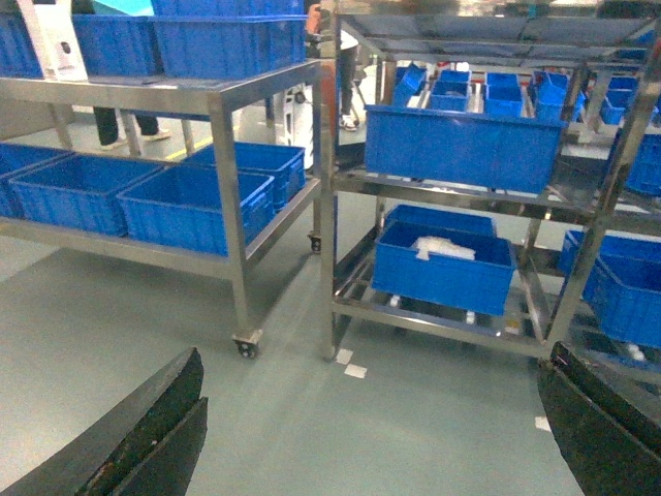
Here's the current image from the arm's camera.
The real-world distance between point 164,161 and point 524,57 is approximately 1.30 meters.
The real-world distance between point 282,406 and point 463,301 is approximately 0.65 meters.
The real-world distance between point 281,217 and point 433,54 is approximately 0.76 meters.
